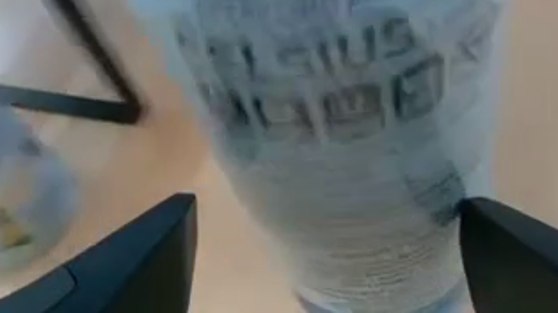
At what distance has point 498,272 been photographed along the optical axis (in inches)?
3.60

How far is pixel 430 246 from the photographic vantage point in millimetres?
117

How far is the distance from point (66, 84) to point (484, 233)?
24.3 cm

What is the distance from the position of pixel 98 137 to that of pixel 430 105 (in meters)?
0.207

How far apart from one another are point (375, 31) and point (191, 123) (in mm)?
192

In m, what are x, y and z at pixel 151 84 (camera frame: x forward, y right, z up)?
(0.272, -0.061, 0.035)

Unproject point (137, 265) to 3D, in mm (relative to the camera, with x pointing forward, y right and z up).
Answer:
(74, -18, -14)

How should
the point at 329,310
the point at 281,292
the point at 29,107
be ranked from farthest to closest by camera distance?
the point at 29,107, the point at 281,292, the point at 329,310

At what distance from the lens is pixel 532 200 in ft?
0.656

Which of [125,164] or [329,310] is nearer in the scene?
[329,310]

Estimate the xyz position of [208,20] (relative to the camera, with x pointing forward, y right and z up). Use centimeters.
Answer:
(6.8, -0.8, 1.6)

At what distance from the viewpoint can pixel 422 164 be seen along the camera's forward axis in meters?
0.093

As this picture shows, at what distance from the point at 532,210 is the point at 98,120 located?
18.7cm

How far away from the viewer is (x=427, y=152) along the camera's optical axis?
91 millimetres

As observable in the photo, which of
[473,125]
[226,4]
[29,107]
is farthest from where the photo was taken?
[29,107]

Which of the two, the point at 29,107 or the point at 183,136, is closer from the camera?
the point at 183,136

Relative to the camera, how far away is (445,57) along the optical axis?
0.076 metres

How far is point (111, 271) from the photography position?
7.3cm

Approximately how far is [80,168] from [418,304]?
6.68 inches

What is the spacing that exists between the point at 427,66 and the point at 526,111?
6.37 inches

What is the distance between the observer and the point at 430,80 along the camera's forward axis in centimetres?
7.8

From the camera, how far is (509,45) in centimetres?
23.8

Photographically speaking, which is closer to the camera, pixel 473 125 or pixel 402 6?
pixel 402 6
